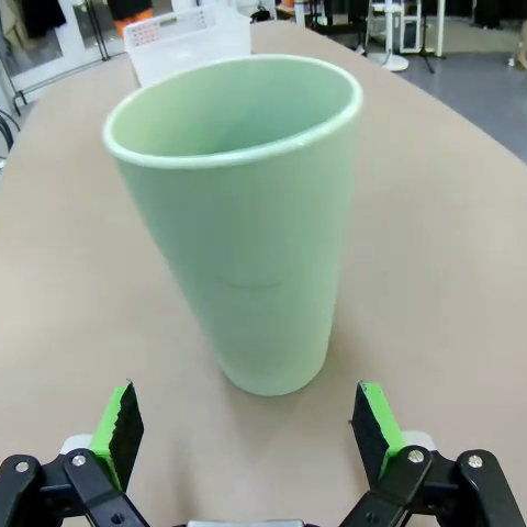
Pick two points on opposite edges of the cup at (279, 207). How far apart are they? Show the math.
Actual size ≈ 7.2 cm
Endpoints: (169, 265), (354, 169)
Apparent size = √((354 - 169)² + (265 - 169)²) = 208 px
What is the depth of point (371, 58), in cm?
259.9
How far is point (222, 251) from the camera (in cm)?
12.3
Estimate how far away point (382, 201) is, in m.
0.318
